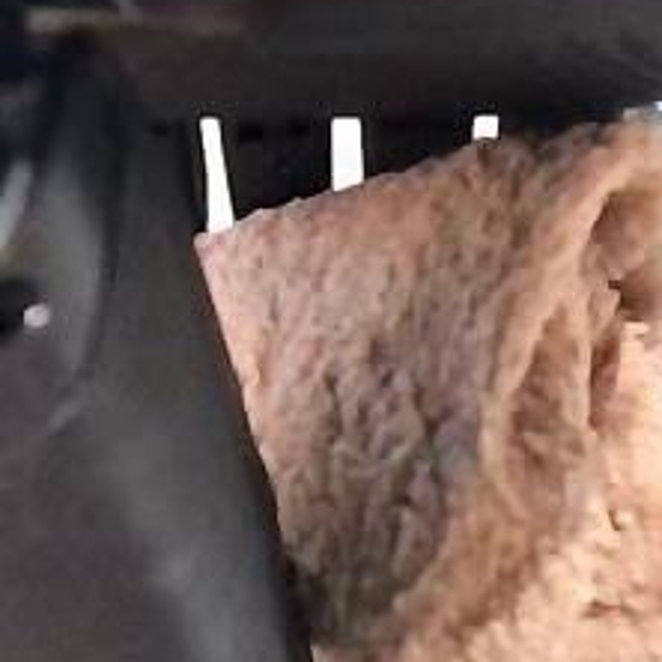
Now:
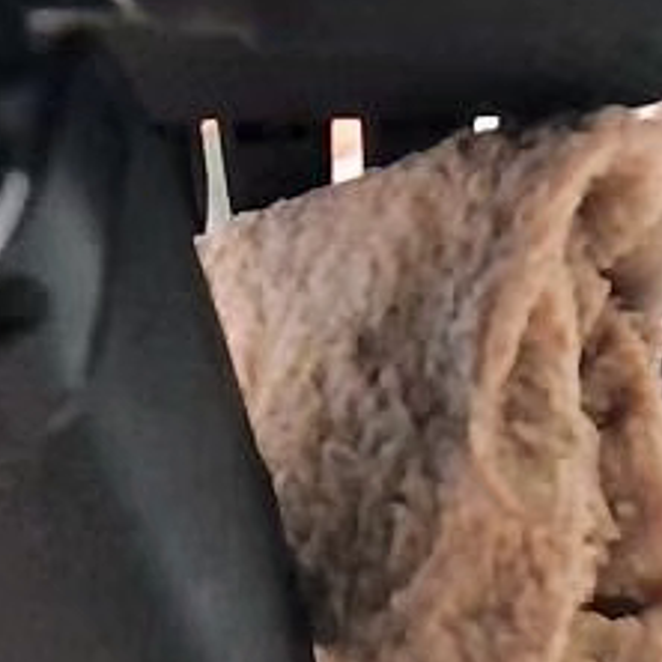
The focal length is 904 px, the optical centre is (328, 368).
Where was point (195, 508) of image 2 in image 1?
on the gripper
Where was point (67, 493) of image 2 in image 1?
on the gripper
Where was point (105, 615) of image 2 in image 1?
on the gripper
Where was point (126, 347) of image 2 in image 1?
on the gripper
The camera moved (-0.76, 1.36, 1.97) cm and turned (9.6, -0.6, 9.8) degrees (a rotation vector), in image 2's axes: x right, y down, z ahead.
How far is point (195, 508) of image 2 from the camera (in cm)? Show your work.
Same point in image 1: it moves with the camera, so can't triangulate
Estimated depth ≈ 7.4 cm
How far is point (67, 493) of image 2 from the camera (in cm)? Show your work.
Same point in image 1: it moves with the camera, so can't triangulate
Estimated depth ≈ 6.6 cm
